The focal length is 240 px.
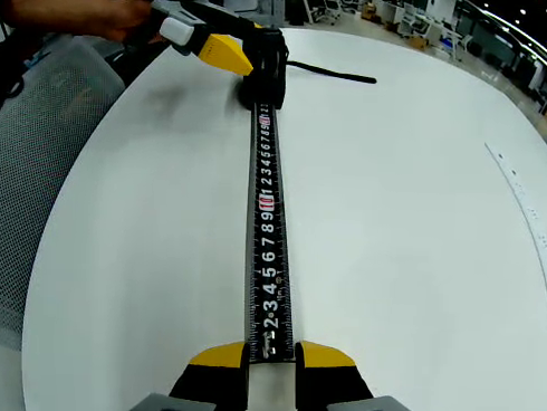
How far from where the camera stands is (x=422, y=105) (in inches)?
11.16

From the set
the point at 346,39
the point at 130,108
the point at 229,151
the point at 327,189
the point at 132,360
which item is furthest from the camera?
the point at 346,39

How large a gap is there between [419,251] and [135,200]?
0.240 metres

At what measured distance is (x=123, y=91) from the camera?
329 mm

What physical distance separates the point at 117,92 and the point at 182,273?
373 mm

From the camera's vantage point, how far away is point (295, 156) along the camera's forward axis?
20.7cm

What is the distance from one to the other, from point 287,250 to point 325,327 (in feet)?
0.179

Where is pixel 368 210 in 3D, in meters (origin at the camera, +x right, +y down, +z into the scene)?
(0.076, 0.003, 0.177)

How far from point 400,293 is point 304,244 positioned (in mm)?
78

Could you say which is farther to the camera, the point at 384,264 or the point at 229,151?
the point at 229,151

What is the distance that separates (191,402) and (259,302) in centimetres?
7.1

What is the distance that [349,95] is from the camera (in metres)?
0.278

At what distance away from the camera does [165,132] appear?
23.5 centimetres

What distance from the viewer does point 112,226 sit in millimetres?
168

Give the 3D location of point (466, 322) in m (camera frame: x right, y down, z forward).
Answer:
(0.153, 0.087, 0.123)

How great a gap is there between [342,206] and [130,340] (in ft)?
0.610

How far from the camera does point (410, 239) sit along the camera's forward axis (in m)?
0.163

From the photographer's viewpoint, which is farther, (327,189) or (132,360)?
(327,189)

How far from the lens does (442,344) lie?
0.116 metres

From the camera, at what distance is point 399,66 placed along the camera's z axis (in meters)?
0.376

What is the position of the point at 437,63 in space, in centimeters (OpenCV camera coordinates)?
(45.8, -42.0, 46.0)

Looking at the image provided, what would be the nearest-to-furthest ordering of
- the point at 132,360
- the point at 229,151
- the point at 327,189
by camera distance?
the point at 132,360 → the point at 327,189 → the point at 229,151

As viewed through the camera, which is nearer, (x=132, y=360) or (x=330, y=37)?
(x=132, y=360)
